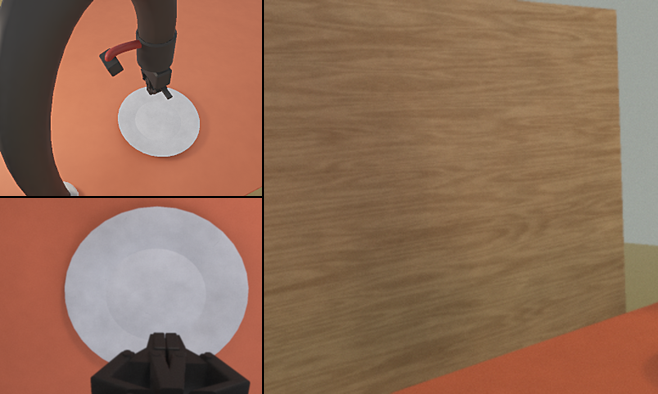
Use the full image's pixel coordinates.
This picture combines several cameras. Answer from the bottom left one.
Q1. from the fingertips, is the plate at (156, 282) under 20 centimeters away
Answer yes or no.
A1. yes

